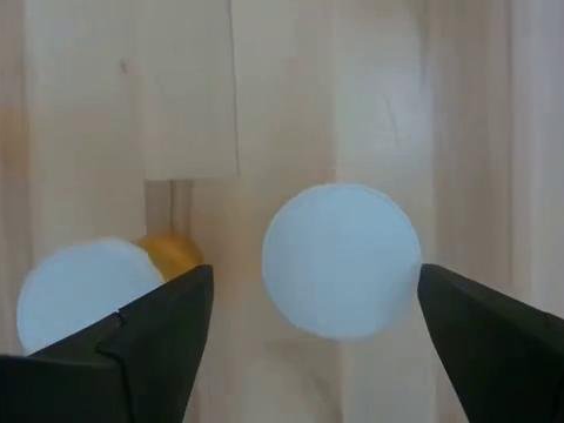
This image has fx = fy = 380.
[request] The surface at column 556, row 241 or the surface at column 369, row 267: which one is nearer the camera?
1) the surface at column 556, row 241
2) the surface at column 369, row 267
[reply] 2
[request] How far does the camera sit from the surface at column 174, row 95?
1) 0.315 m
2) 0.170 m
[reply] 2
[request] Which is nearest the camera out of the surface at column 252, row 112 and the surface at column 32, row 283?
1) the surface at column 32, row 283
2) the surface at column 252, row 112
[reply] 1
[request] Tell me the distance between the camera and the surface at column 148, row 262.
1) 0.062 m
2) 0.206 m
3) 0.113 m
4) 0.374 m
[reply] 3
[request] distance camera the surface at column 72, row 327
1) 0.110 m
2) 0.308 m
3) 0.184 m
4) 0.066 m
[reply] 1
